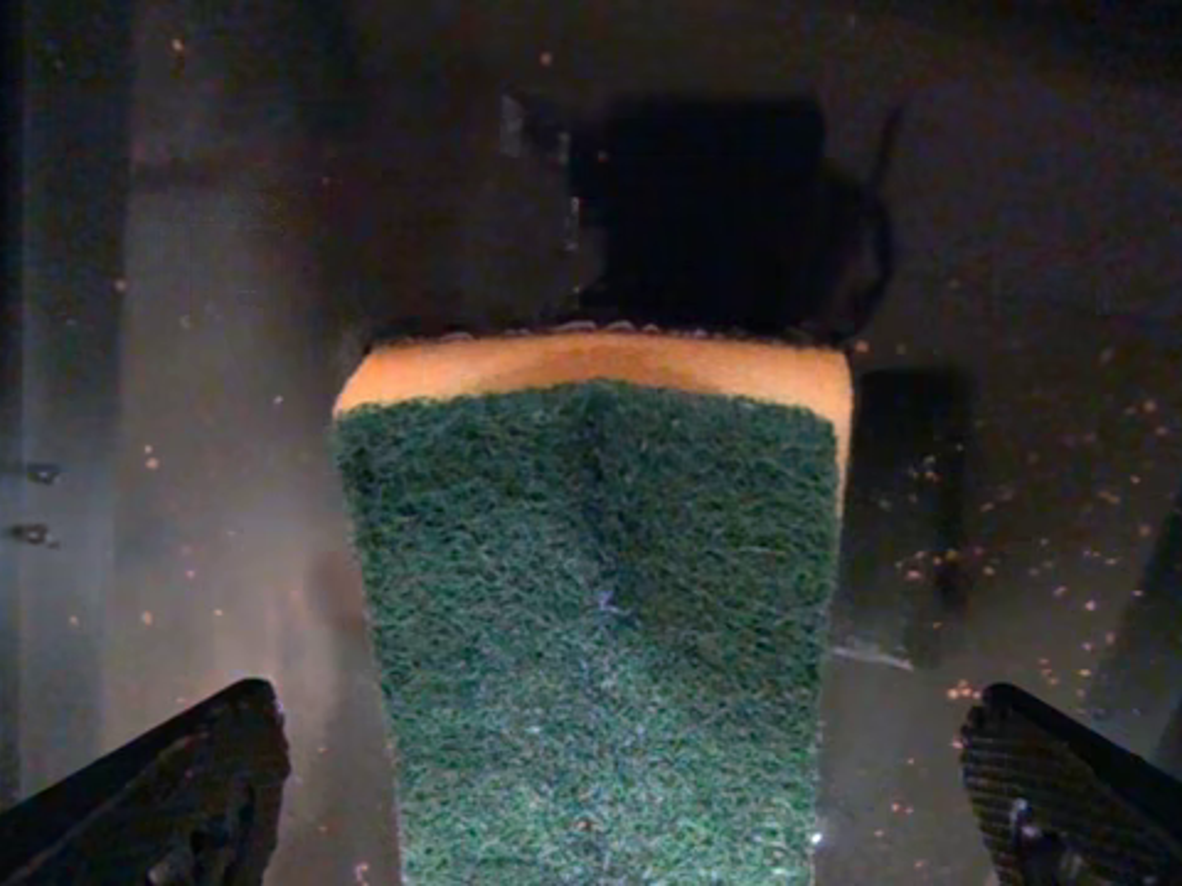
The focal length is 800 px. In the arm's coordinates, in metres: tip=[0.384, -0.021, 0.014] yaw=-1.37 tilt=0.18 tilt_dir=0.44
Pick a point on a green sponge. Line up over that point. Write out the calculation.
Green sponge: pixel (597, 643)
Going straight down, the gripper lands at: (627, 726)
Offset right in the image ≈ -0.004 m
Offset up in the image ≈ 0.012 m
Image right, in the arm's axes = (cos(yaw), sin(yaw)) = (cos(-1.37), sin(-1.37)) = (0.199, -0.980)
Image up, in the arm's axes = (-sin(yaw), cos(yaw)) = (0.980, 0.199)
Move = offset right * image right + offset up * image up = -0.004 * (0.199, -0.980) + 0.012 * (0.980, 0.199) = (0.011, 0.006) m
Goal = tip + move = (0.384, -0.021) + (0.011, 0.006) = (0.395, -0.015) m
Length of the move = sqrt(0.011^2 + 0.006^2) = 0.013 m
Already lined up (within 0.02 m)? 0.013 < 0.02, so yes
